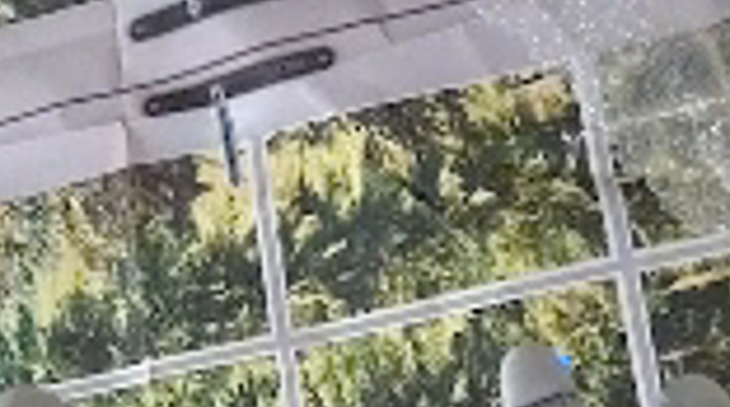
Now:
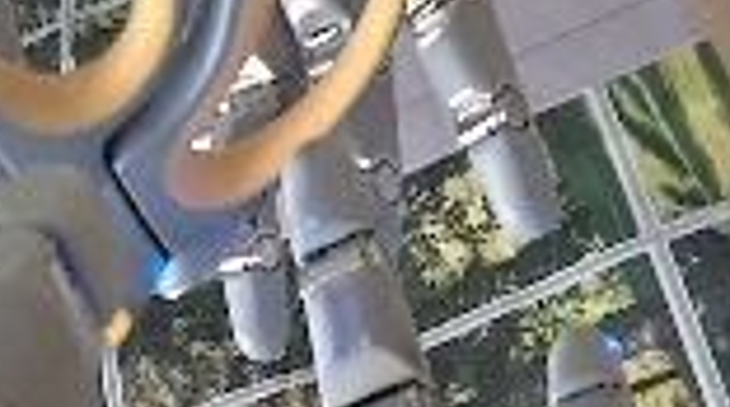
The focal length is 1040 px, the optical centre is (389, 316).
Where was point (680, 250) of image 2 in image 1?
out of view
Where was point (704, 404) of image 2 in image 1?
out of view
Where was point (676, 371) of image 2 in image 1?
out of view
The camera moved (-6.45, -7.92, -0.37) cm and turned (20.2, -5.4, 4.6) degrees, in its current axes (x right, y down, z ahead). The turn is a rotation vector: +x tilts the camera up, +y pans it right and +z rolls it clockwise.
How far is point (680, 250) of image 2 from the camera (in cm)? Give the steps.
Same point in image 1: out of view, so can't triangulate
Depth by eye: about 67.5 cm
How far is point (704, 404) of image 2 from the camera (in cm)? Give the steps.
Same point in image 1: out of view, so can't triangulate
Depth by eye: about 64.1 cm
